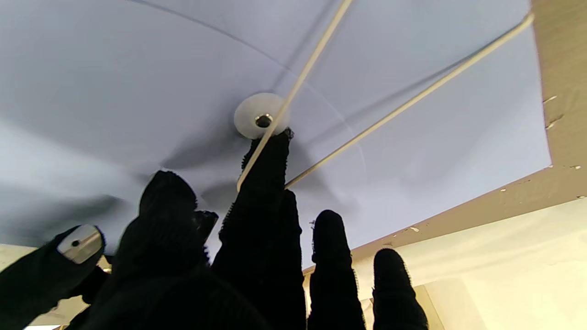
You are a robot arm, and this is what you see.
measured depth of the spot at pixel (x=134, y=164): 0.125 m.
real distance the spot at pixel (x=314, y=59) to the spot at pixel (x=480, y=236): 0.412 m.
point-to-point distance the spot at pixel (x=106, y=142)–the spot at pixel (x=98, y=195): 0.051 m.
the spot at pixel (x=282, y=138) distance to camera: 0.118 m.
